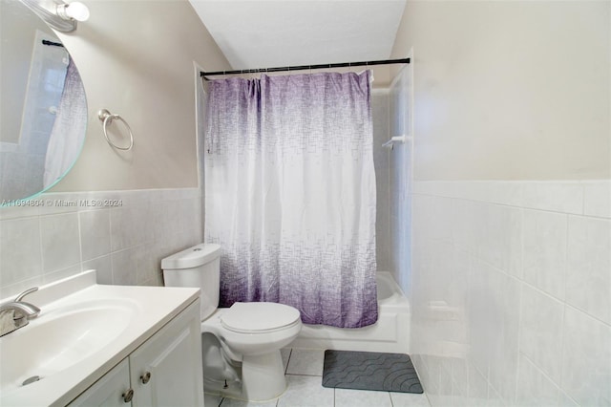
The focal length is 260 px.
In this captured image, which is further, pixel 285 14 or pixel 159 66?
pixel 285 14

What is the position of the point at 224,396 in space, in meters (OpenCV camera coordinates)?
(-0.47, 1.12, 1.52)

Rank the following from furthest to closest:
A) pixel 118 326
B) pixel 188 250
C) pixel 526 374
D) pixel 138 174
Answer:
1. pixel 188 250
2. pixel 138 174
3. pixel 118 326
4. pixel 526 374

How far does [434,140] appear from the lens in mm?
1346

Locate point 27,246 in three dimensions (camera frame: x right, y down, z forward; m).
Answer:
(-0.88, 0.13, 0.83)

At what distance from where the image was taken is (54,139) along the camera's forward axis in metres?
0.91

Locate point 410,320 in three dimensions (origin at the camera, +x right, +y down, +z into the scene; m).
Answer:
(0.72, 0.80, 1.80)

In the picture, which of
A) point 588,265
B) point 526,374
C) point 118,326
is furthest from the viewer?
point 118,326

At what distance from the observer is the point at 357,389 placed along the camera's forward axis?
5.05 feet

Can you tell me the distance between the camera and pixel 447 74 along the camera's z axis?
3.87 ft

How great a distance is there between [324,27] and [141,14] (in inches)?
48.4

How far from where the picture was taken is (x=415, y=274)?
5.52ft

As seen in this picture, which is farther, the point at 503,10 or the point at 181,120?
the point at 181,120

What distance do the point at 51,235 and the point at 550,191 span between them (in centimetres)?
147

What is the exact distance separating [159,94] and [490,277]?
1.80 metres

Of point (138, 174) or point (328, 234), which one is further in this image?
point (328, 234)

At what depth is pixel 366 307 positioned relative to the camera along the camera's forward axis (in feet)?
5.94

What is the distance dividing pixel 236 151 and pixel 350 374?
168 cm

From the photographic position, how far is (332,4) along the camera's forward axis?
5.75ft

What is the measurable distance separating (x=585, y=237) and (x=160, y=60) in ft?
6.34

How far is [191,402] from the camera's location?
3.13 feet

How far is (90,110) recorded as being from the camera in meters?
1.07

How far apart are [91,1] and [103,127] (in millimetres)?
500
